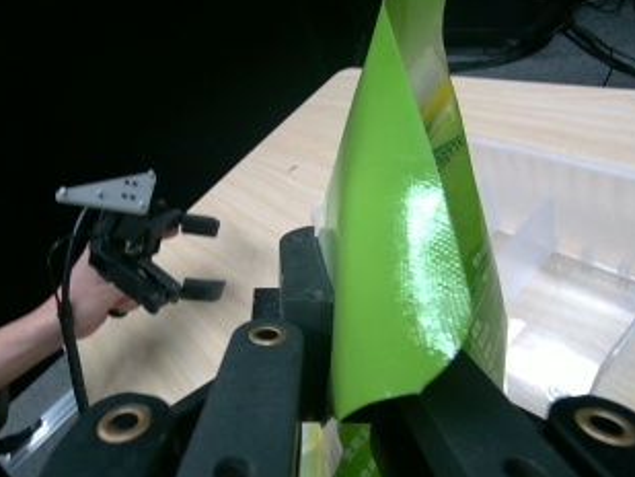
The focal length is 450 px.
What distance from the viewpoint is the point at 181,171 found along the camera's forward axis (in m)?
1.298

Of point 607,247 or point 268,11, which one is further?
point 268,11

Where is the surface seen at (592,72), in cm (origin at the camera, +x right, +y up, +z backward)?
(84.1, 51.0, -144.8)

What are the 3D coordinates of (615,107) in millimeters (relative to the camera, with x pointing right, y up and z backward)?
(286, 126, -457)

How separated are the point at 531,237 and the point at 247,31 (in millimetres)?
1210

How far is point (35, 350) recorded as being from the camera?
41.5 cm

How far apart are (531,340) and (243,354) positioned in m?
0.323

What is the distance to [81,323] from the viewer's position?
1.341ft

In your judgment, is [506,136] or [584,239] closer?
[584,239]

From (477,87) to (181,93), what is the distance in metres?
0.904

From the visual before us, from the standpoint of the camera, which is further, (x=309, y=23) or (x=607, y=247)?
(x=309, y=23)

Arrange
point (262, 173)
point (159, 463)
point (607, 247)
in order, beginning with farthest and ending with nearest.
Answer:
point (262, 173) > point (607, 247) > point (159, 463)

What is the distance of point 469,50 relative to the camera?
170.5 centimetres

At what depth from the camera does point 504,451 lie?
0.053 meters

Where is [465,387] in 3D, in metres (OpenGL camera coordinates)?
(0.020, -0.021, -0.064)

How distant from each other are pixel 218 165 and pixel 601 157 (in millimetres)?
1126

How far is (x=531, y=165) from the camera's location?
0.339 meters

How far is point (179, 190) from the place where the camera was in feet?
4.296

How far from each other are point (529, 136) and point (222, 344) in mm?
381

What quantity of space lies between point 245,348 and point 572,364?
318 millimetres

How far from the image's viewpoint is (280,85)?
1.466 m

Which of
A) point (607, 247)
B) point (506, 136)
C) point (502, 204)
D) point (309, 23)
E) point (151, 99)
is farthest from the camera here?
point (309, 23)

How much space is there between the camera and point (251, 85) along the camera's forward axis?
138.2 cm
